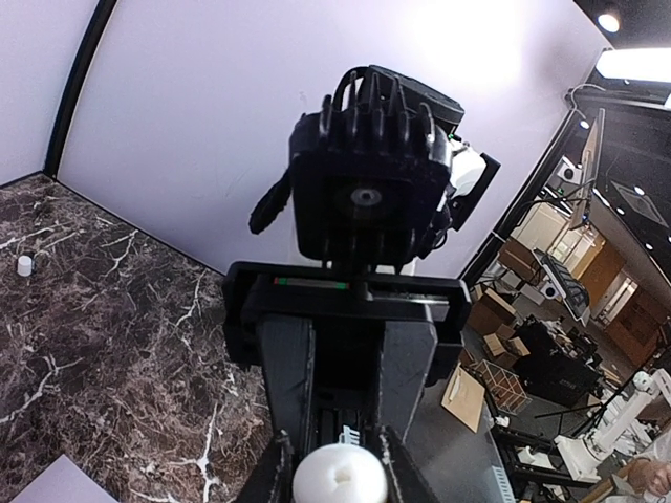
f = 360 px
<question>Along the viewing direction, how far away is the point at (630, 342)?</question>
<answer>roughly 3863 mm</answer>
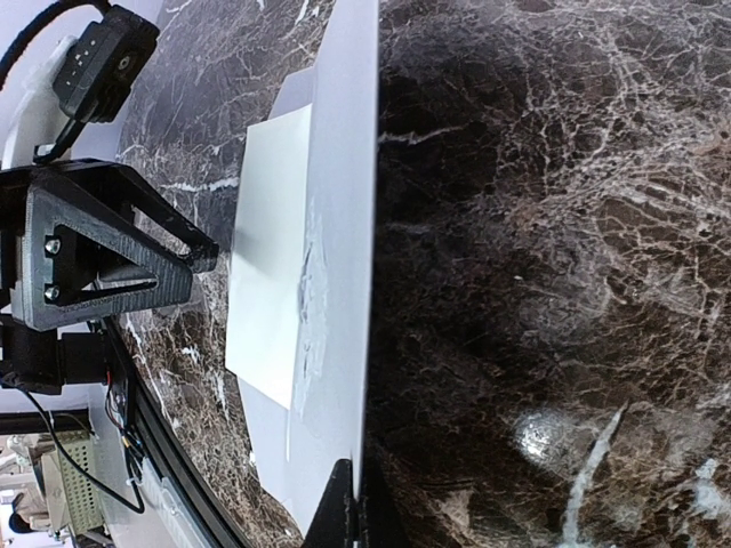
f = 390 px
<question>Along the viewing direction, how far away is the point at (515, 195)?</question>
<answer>roughly 105 mm</answer>
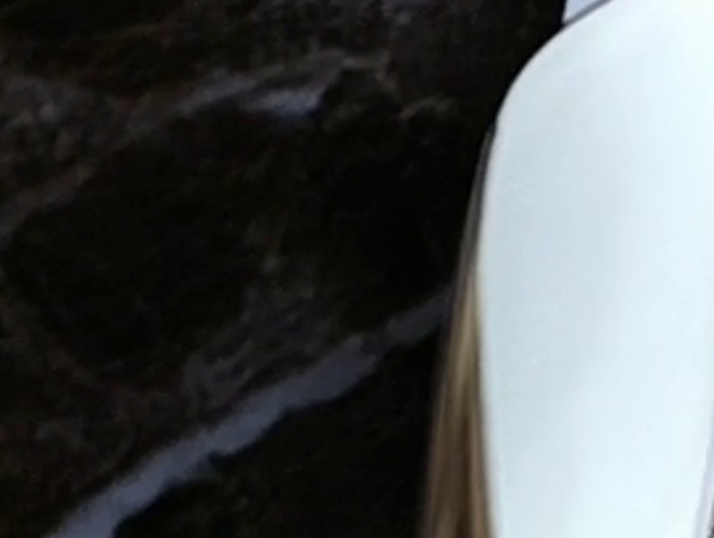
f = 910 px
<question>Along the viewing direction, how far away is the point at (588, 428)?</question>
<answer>roughly 109 mm</answer>
